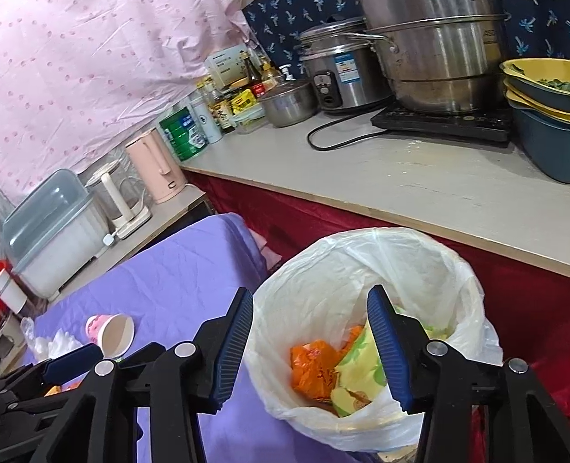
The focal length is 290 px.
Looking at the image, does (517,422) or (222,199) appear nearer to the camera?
(517,422)

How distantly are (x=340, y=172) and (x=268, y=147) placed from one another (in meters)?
0.315

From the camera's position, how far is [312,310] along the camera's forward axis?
15.56 inches

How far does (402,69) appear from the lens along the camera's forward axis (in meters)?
0.400

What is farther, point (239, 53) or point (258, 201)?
point (239, 53)

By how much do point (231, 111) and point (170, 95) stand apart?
0.900 ft

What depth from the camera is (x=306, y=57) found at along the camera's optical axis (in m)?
0.675

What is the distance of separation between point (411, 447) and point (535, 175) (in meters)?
0.448

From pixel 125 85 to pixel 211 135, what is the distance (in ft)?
1.361

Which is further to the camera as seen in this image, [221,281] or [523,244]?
[221,281]

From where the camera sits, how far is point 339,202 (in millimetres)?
418

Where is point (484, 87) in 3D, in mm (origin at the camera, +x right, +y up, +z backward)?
(329, 243, -349)

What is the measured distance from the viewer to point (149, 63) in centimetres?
88.8

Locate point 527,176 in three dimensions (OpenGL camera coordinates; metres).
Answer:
(0.335, 0.076, -0.287)

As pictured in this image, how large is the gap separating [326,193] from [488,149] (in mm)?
286

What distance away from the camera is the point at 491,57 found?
1.017 feet

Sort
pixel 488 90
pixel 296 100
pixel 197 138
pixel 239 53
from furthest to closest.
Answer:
pixel 239 53 > pixel 197 138 > pixel 296 100 > pixel 488 90

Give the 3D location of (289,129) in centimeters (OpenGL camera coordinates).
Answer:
(1.0, 29.7, -80.5)

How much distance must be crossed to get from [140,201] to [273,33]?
0.874 meters

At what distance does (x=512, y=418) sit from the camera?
0.041 m

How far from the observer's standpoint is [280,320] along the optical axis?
1.130 ft

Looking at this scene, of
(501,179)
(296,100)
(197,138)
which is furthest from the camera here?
(197,138)

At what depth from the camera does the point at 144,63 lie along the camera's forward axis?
87.7 cm
